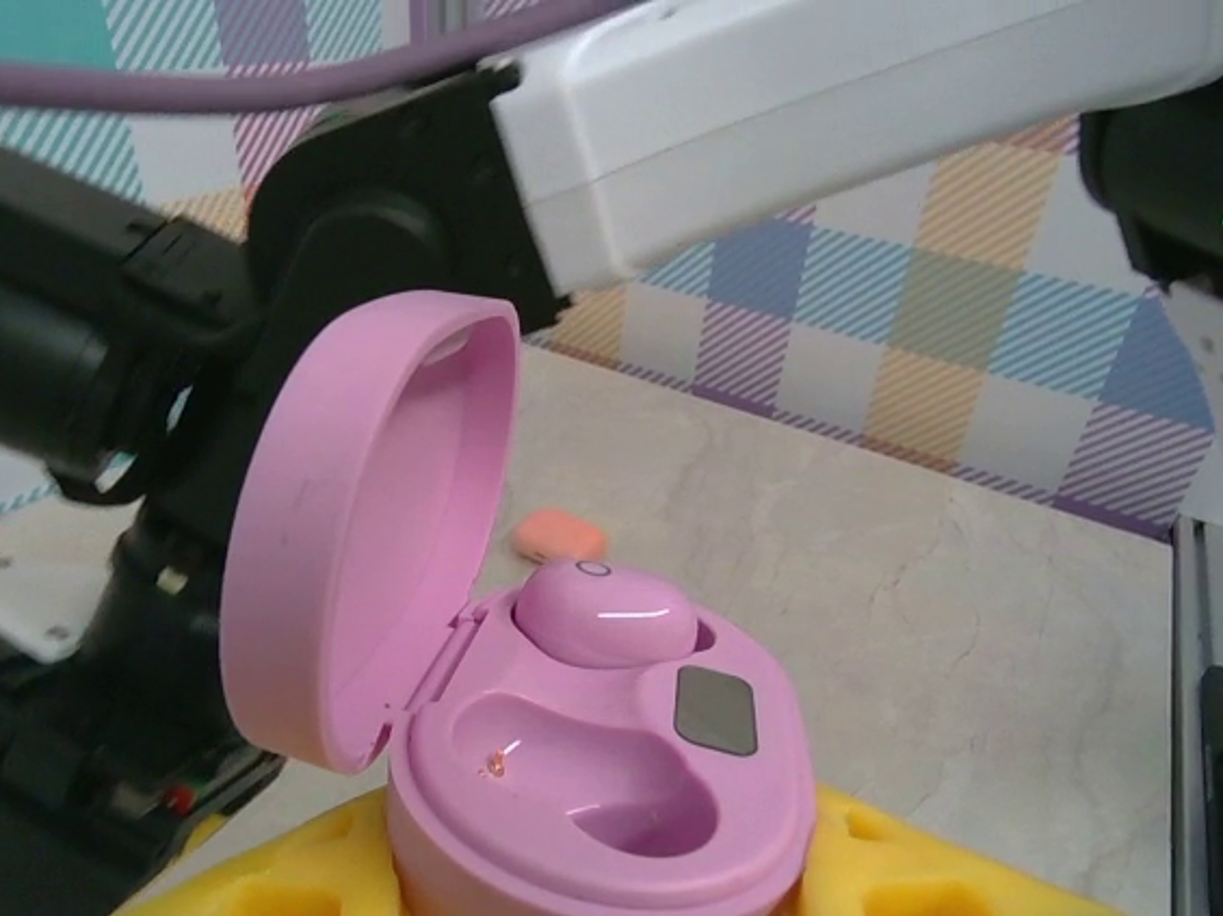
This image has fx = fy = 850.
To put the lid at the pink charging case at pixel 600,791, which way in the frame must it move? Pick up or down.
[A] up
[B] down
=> B
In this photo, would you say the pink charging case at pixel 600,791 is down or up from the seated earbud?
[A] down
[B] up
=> A
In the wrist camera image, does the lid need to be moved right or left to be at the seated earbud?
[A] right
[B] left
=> A
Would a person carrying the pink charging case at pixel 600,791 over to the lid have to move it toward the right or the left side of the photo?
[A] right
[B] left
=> B
